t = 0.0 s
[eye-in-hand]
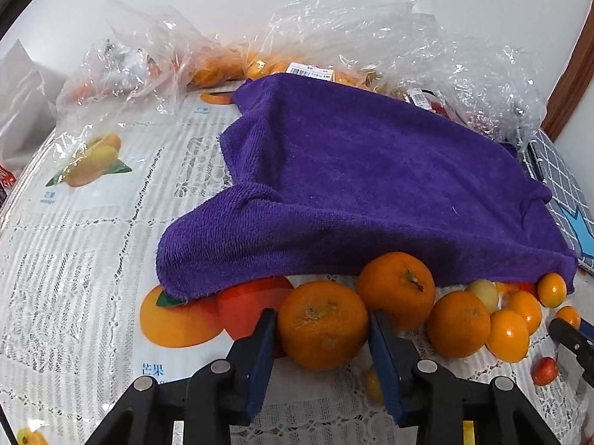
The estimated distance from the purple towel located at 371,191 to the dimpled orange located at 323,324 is 132mm.
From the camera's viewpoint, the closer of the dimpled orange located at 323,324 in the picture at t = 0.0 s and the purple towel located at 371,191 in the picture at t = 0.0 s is the dimpled orange.
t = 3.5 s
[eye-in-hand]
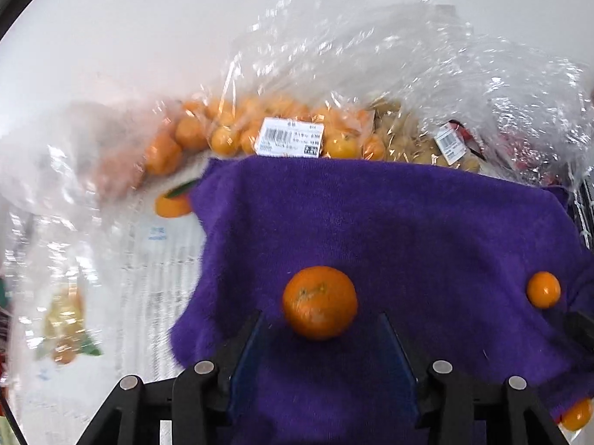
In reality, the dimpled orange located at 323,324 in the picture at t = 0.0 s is 37mm wide.
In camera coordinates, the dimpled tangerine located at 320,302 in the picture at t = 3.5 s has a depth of 137mm.
